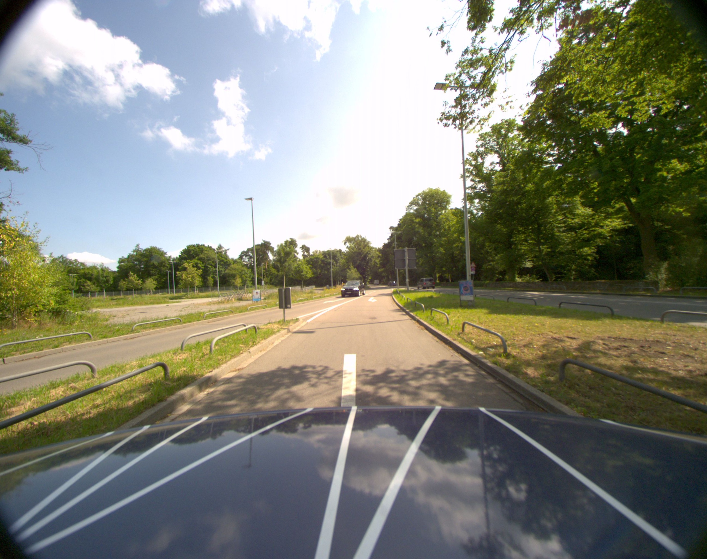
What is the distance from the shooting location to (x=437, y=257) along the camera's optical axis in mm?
51833

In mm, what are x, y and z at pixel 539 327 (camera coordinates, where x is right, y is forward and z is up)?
(4994, 6700, -1222)

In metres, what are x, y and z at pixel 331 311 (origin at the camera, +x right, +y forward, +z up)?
(-1.34, 14.17, -1.63)

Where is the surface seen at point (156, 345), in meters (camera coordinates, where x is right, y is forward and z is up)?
(-6.05, 7.58, -1.93)

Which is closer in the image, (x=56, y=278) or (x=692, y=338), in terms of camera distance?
(x=692, y=338)

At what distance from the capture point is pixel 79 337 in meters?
7.81

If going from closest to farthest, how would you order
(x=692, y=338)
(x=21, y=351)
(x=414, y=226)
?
(x=692, y=338) < (x=21, y=351) < (x=414, y=226)

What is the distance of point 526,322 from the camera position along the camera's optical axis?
24.8 feet

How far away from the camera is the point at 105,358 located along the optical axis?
6444 millimetres

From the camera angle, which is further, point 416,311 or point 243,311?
point 243,311

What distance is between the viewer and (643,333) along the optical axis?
5700mm

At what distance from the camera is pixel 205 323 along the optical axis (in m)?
11.5

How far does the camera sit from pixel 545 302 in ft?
45.5

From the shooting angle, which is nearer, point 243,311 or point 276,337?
point 276,337

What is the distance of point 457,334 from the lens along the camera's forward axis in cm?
643

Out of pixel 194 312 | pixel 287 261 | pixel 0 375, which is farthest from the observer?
pixel 287 261

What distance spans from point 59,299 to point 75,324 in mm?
2239

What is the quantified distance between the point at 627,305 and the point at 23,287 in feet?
85.4

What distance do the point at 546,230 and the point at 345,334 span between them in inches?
991

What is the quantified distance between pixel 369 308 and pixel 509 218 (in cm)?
1875

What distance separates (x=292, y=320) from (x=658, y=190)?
2256 centimetres

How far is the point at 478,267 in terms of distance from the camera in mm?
43912

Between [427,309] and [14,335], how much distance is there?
660 inches
